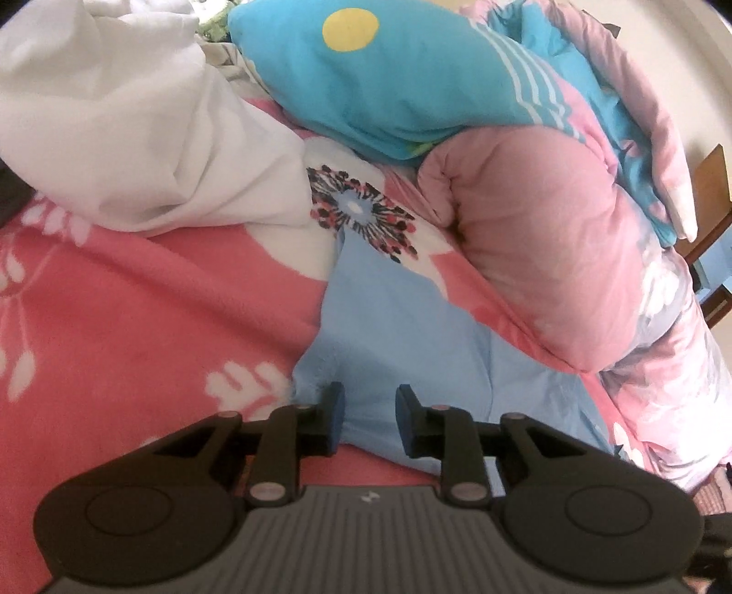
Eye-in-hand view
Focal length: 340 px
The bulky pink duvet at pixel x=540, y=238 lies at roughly 31.2 cm from the camera.
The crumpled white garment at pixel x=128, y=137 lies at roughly 10.6 cm from the camera.
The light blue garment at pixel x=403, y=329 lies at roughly 21.1 cm from the camera.
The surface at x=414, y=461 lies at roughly 15.6 cm from the camera.
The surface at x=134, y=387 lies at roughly 9.9 cm from the camera.
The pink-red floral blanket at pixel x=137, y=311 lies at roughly 11.7 cm from the camera.
